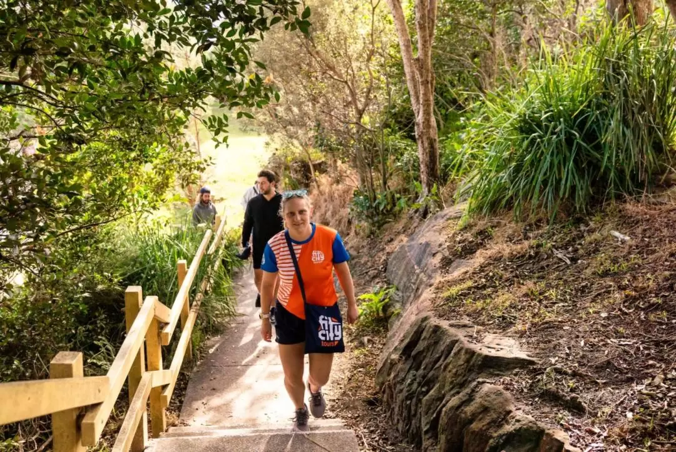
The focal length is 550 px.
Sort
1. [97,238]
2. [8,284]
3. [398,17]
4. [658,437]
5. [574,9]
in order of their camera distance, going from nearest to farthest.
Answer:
[658,437] → [8,284] → [97,238] → [398,17] → [574,9]

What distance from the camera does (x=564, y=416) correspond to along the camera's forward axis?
266cm

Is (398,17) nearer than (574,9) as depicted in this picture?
Yes

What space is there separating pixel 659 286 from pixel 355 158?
23.5 feet

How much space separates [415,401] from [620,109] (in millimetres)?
2975

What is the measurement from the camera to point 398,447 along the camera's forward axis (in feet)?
12.7

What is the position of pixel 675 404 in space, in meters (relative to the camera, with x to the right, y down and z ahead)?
(1.54, 0.82, 2.50)

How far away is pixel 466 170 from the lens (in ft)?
24.2

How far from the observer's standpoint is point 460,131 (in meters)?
8.92

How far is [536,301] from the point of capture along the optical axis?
3.89 meters

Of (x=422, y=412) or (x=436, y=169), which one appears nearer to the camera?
(x=422, y=412)

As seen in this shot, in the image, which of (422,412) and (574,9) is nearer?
(422,412)

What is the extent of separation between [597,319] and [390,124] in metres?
7.82

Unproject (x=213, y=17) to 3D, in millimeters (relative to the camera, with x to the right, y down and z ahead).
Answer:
(-595, -1000, 2623)

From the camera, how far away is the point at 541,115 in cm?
506

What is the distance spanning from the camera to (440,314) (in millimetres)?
4262

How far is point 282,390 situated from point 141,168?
13.5ft

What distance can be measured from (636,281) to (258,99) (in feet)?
8.71

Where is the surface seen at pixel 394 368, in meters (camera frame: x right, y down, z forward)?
(0.45, 1.15, 4.43)

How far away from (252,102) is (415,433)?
2440mm

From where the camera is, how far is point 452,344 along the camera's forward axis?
3.68 metres

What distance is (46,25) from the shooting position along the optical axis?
247 cm

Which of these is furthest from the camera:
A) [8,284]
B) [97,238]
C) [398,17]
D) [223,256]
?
[223,256]
